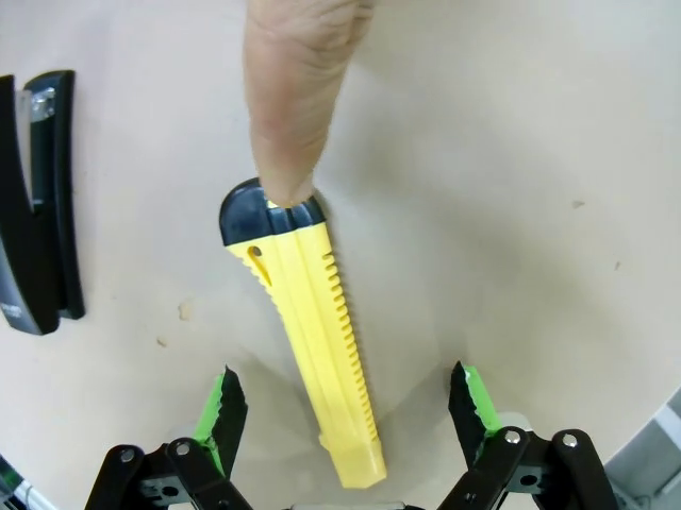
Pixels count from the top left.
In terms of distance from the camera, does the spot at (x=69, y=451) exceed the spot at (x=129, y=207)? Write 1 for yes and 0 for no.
1
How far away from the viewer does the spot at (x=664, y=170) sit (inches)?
4.5
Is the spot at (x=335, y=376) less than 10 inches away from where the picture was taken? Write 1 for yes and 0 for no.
1
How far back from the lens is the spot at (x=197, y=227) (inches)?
5.6
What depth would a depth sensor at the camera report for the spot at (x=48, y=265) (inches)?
5.4
